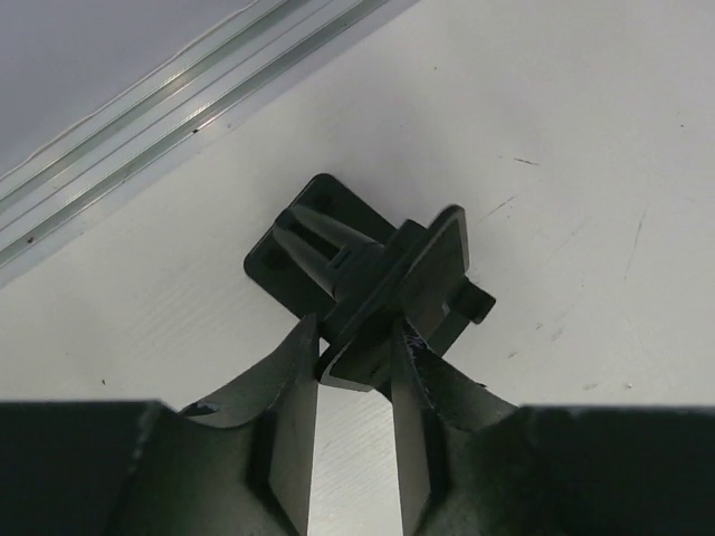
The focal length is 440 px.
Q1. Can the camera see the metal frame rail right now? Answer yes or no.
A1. yes

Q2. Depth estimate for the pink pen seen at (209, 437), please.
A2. pink pen not found

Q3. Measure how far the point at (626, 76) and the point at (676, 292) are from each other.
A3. 12.2 centimeters

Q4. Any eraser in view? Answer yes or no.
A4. no

